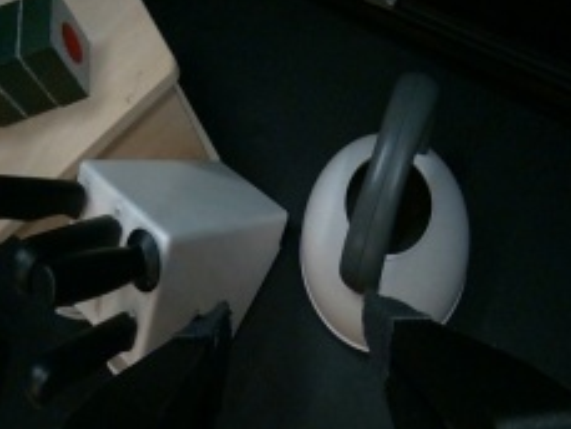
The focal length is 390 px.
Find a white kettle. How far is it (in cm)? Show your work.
Location: (405, 238)
Edges: (302, 232), (460, 195)
Size in the image = sqrt((460 - 302)**2 + (232 - 195)**2) = 162 px
Real size ~ 10.7 cm
Depth = focal length * real size / size in the image = 390 * 10.7 / 162 = 25.8 cm
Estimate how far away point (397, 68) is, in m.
0.35
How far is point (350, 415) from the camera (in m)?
0.29
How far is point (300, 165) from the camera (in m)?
0.34
